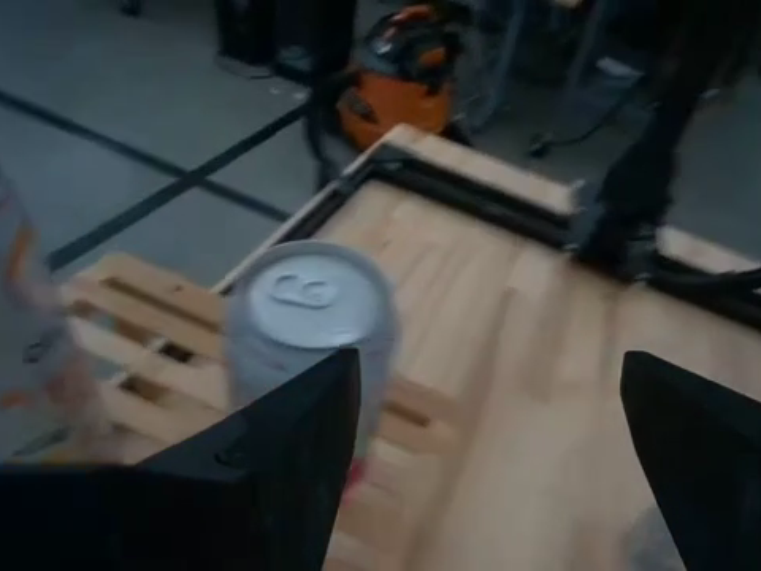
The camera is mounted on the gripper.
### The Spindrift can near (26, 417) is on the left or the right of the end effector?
Left, that's it.

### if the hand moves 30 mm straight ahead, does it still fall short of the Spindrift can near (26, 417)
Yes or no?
Yes

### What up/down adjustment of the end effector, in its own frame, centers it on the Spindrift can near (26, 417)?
It's 45 mm down in the gripper's frame.

